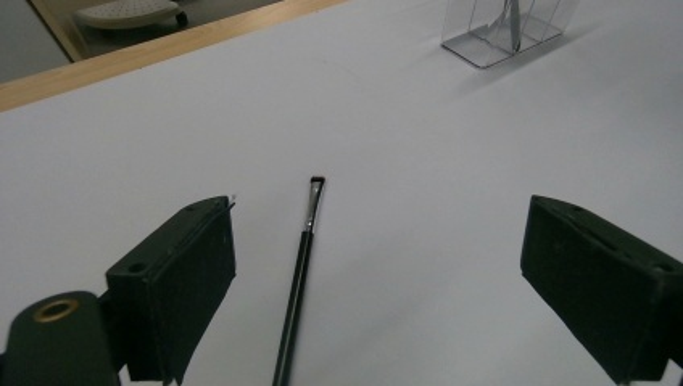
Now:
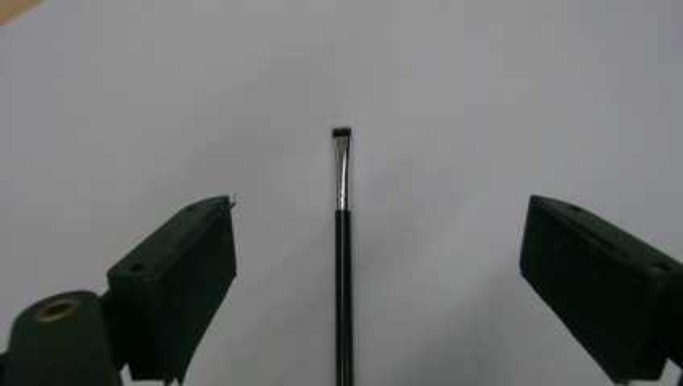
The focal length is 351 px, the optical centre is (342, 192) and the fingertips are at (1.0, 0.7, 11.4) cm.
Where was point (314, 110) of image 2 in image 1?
[299, 162]
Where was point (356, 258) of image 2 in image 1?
[313, 270]
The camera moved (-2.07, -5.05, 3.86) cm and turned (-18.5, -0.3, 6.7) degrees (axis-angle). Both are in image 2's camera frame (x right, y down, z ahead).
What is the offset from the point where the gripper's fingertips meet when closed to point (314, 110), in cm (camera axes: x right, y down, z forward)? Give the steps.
Match in image 1: (299, 162)
Lens distortion: small
With the camera's turn undone = (299, 162) rotated by (18.5, 0.3, -6.7) degrees = (287, 46)
Shift in y = 46 - 110 = -64 px
Pixels from centre = 46 - 192 = -146 px
Depth = (focal length × move down - pixels from centre × move ahead) / shift = (351 × (-5.05) - (-146) × 3.86) / (-64) = (-1772.55 - (-563.56)) / (-64) = -1208.99 / (-64) = 18.9 cm
Right of the camera = (x - centre x) × depth / focal length = (314 - 342) × 18.9 / 351 = -1.5 cm
Down from the camera = (y - centre y) × depth / focal length = (110 - 192) × 18.9 / 351 = -4.4 cm
From the fingertips = (right, down, depth) - fingertips = (-1.5, -4.4, 18.9) - (1.0, 0.7, 11.4) = (-2.5, -5.1, 7.5) cm
Is that point where the fingertips would close? no
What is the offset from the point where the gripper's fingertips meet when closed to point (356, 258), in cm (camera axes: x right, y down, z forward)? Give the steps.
Match in image 1: (313, 270)
Lens distortion: small
With the camera's turn undone = (313, 270) rotated by (18.5, 0.3, -6.7) degrees = (318, 158)
Shift in y = 158 - 258 = -100 px
Pixels from centre = 158 - 192 = -34 px
Depth = (focal length × move down - pixels from centre × move ahead) / shift = (351 × (-5.05) - (-34) × 3.86) / (-100) = (-1772.55 - (-131.24)) / (-100) = -1641.31 / (-100) = 16.4 cm
Right of the camera = (x - centre x) × depth / focal length = (356 - 342) × 16.4 / 351 = 0.7 cm
Down from the camera = (y - centre y) × depth / focal length = (258 - 192) × 16.4 / 351 = 3.1 cm
From the fingertips = (right, down, depth) - fingertips = (0.7, 3.1, 16.4) - (1.0, 0.7, 11.4) = (-0.3, 2.4, 5.0) cm
Is that point where the fingertips would close? no
